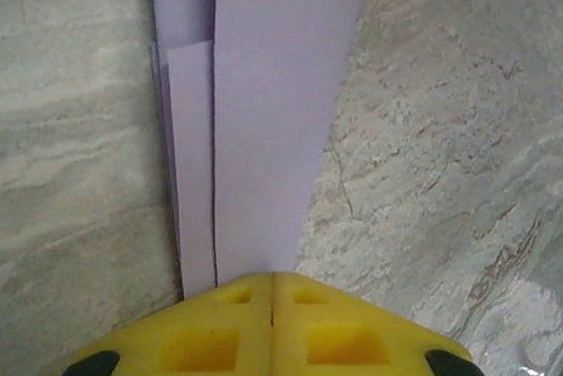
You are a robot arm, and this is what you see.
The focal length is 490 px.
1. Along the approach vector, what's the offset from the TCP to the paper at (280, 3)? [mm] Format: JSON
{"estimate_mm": 18}
